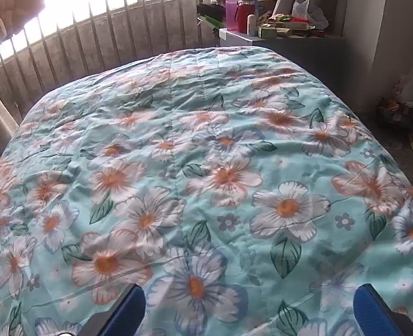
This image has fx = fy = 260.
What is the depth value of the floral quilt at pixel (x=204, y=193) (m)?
0.236 metres or so.
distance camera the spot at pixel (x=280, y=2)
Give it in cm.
Estimated at 117.1 centimetres.
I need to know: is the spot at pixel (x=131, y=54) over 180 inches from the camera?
Nope.
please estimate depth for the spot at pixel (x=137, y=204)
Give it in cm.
23.6 centimetres or so.
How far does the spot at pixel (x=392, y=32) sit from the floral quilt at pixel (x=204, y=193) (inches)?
Straight line: 55.6 inches.
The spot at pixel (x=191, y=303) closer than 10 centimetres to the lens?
Nope.
